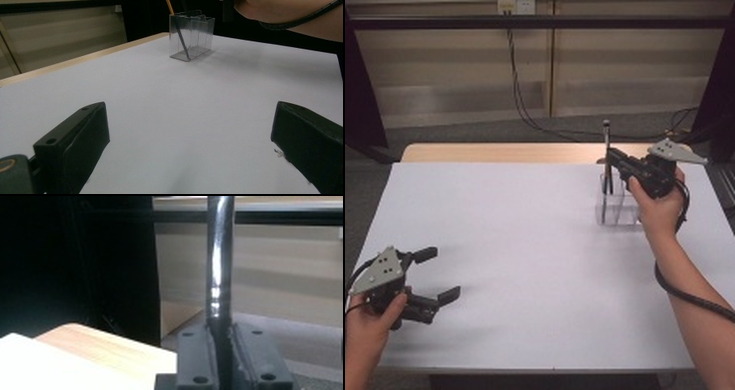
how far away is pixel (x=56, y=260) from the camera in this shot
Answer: 1.55 metres
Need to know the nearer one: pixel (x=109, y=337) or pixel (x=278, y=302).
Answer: Pixel (x=109, y=337)
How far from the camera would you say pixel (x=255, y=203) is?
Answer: 1.36 metres
